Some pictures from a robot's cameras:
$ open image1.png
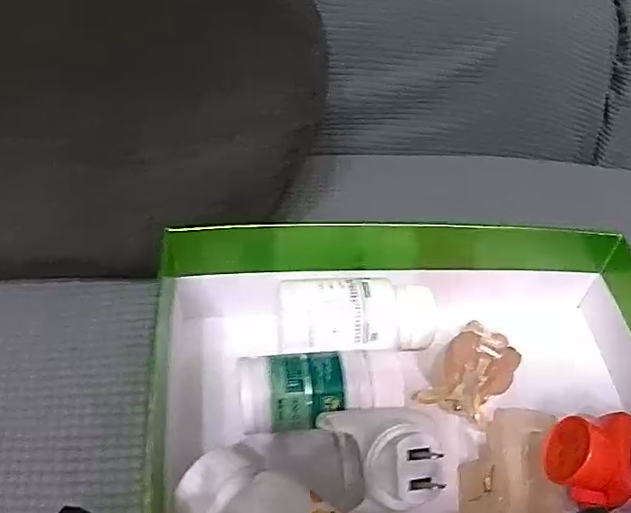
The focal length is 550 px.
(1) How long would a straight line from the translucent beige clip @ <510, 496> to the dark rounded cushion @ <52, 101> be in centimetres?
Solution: Approximately 32.9 centimeters.
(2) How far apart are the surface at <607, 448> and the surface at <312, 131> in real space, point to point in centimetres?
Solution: Approximately 22.6 centimeters.
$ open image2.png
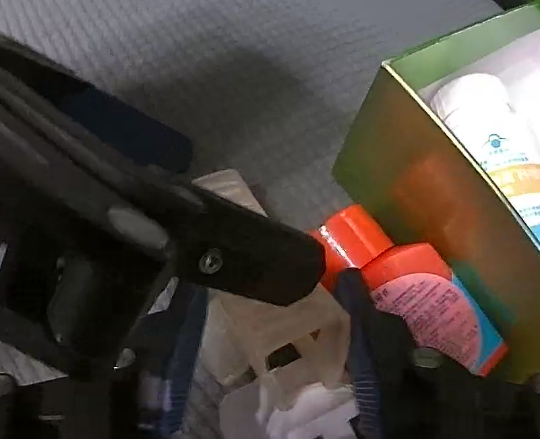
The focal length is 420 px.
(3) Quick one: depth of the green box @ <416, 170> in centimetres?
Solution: Approximately 13.5 centimeters.
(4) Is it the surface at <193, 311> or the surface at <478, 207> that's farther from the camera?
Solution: The surface at <478, 207>.
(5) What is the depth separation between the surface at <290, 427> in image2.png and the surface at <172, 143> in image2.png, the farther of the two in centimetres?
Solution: Approximately 6.8 centimeters.
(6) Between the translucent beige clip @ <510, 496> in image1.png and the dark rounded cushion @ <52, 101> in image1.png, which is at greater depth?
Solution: The dark rounded cushion.
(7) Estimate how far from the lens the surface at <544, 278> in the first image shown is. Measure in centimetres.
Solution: Approximately 31.9 centimeters.
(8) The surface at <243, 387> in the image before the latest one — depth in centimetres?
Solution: Approximately 24.5 centimeters.
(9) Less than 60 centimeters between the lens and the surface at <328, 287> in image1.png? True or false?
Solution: True.
